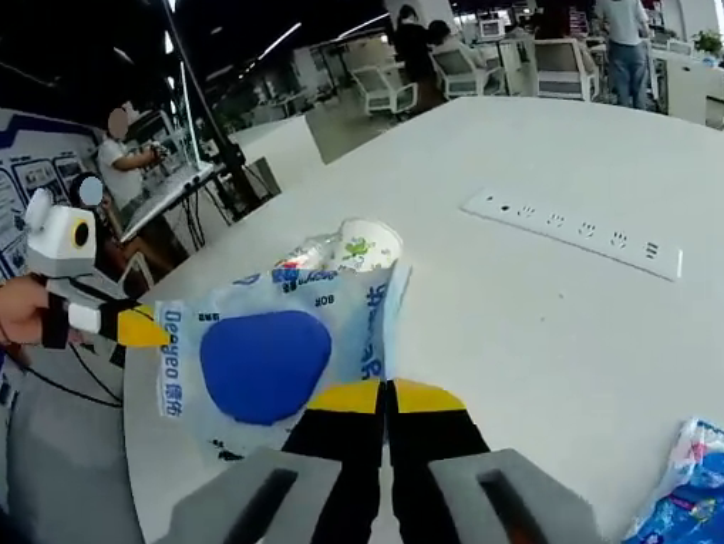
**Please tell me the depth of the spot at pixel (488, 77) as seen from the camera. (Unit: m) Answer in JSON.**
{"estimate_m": 2.220}

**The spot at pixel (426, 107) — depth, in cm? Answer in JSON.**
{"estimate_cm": 279.4}

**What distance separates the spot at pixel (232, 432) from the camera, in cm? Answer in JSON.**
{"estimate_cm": 17.9}

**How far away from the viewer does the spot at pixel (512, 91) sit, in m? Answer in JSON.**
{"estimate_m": 2.608}

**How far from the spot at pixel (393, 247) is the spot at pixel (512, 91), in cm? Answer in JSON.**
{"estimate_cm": 344.4}

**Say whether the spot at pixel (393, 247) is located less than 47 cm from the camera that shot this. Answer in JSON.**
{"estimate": true}

